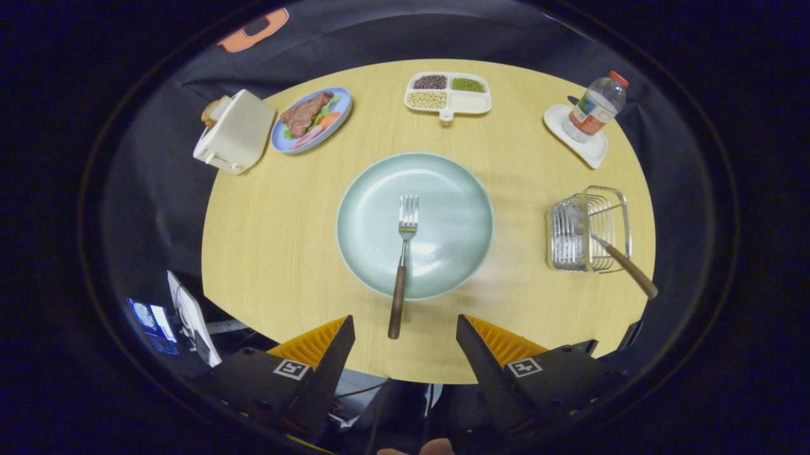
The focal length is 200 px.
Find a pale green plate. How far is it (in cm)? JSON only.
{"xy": [451, 241], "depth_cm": 25.0}
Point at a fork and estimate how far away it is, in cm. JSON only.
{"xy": [409, 200], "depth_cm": 26.7}
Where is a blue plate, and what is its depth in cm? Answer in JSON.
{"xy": [342, 106], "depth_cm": 31.9}
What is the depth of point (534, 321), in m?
0.212
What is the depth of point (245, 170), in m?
0.357
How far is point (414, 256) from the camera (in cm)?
25.4
